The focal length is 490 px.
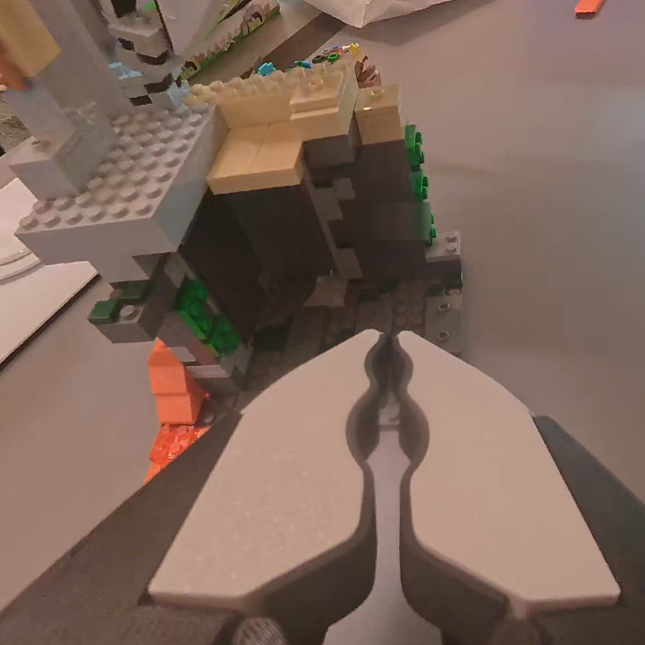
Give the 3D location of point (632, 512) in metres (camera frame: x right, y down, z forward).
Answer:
(0.048, 0.029, 0.067)

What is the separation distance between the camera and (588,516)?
67mm

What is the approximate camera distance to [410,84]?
0.375 metres

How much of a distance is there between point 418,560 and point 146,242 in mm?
128

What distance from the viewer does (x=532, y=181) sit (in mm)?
266

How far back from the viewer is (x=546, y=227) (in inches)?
9.43

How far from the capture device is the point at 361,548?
68 millimetres

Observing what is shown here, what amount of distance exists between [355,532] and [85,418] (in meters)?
0.211

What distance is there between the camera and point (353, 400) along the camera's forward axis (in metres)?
0.098

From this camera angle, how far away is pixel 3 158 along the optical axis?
18.74 inches

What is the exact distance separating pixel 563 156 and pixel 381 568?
0.243 m

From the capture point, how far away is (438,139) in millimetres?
319

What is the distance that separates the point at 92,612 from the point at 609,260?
0.231 metres

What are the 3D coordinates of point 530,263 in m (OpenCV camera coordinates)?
(0.102, -0.028, 0.227)

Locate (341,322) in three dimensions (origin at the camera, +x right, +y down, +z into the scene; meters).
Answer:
(0.011, 0.001, 0.231)

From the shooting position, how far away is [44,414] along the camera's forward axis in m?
0.256
